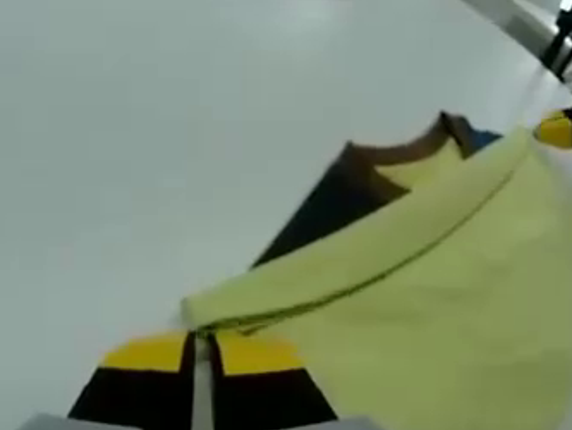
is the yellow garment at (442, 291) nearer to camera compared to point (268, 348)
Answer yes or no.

No

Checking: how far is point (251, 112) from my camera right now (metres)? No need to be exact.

~0.23 metres

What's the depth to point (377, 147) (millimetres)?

~237 millimetres

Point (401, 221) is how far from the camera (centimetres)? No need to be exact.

~19 centimetres

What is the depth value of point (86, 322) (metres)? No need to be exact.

~0.12 metres

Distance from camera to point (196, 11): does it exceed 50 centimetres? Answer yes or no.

No

